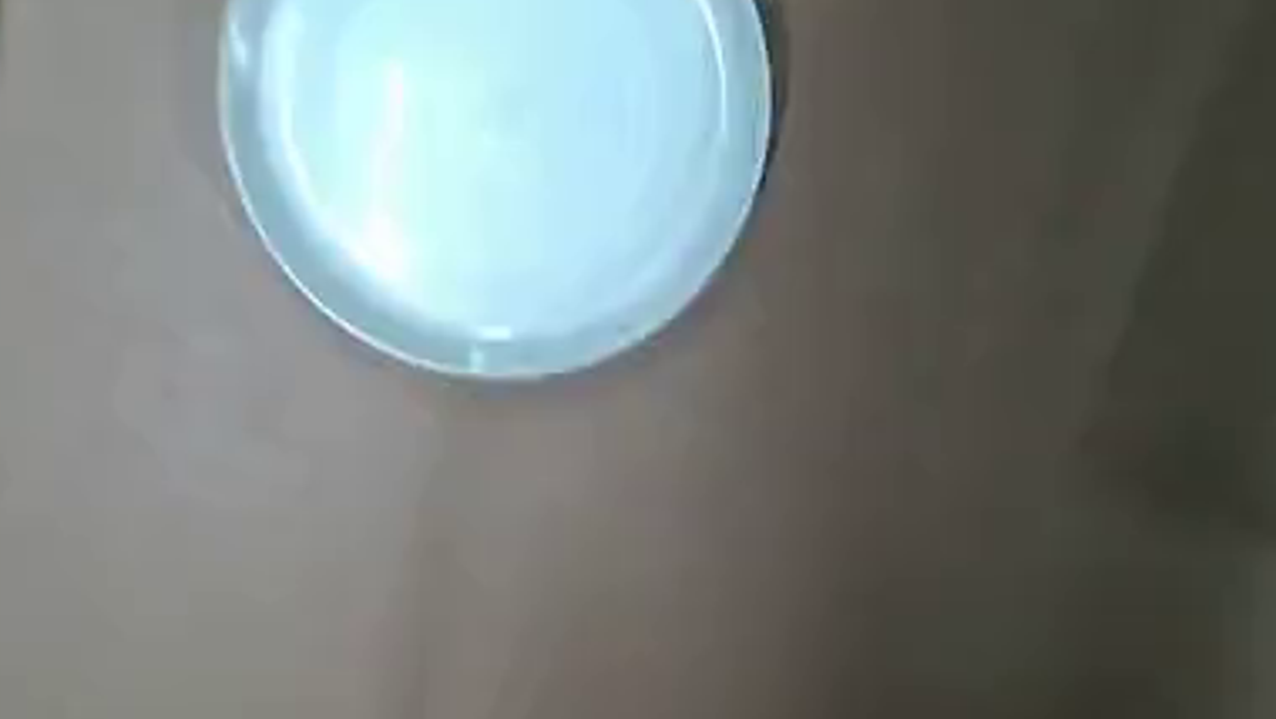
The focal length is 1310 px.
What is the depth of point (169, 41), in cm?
45.2
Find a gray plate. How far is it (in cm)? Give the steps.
Location: (498, 85)
Opposite edges: (219, 92), (773, 92)
Apparent size = 773 − 219 = 554 px
Actual size ≈ 18.9 cm
Distance = focal length × actual size ÷ apparent size = 1310 × 18.9 ÷ 554 = 44.7 cm
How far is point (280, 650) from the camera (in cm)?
54.0
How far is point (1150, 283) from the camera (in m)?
0.473
